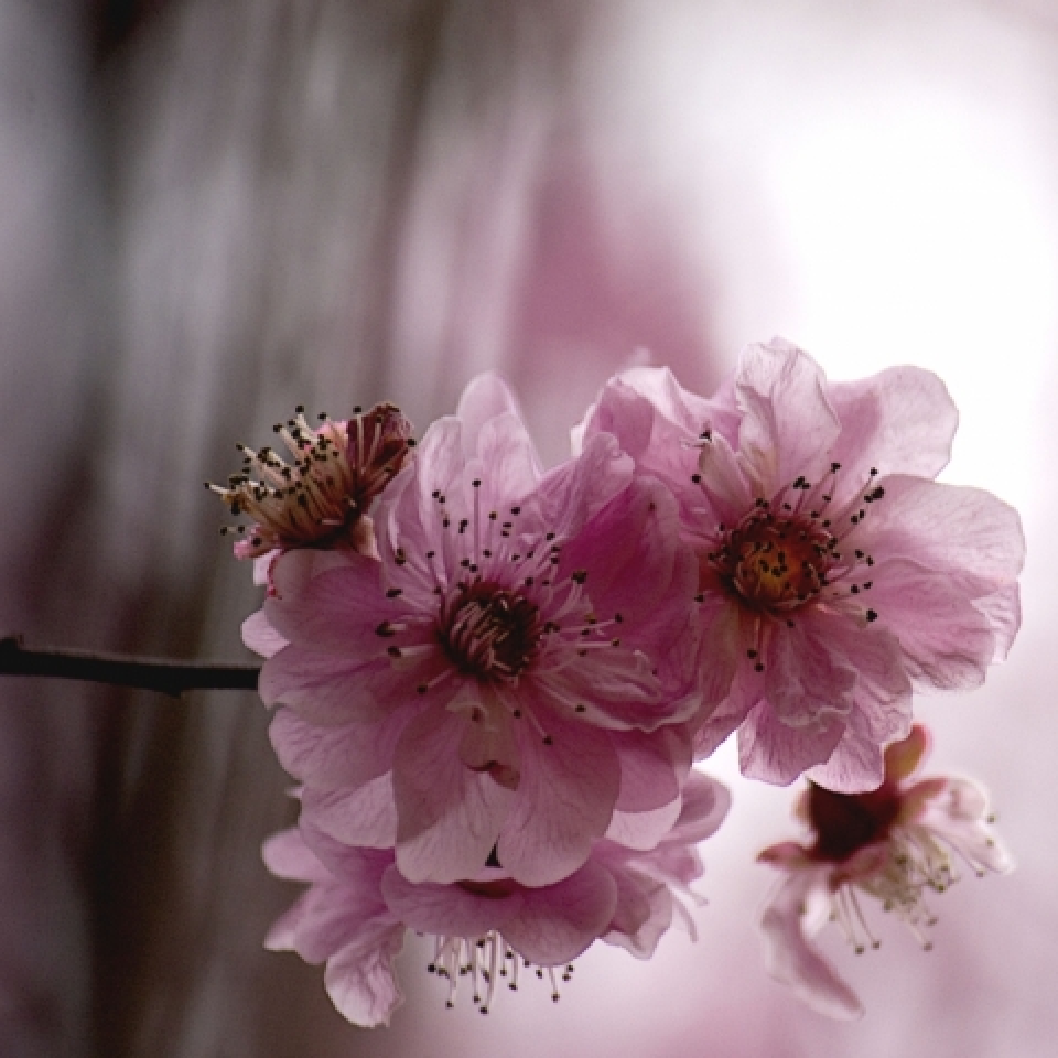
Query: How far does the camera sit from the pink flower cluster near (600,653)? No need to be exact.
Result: About 11 cm
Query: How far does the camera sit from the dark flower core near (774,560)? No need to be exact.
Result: About 12 cm
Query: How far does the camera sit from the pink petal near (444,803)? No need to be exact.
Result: About 11 cm
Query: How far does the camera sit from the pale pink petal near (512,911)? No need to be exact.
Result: About 11 cm
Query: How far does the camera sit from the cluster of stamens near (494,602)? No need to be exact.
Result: About 11 cm
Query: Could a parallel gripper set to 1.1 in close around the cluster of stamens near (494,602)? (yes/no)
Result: Yes
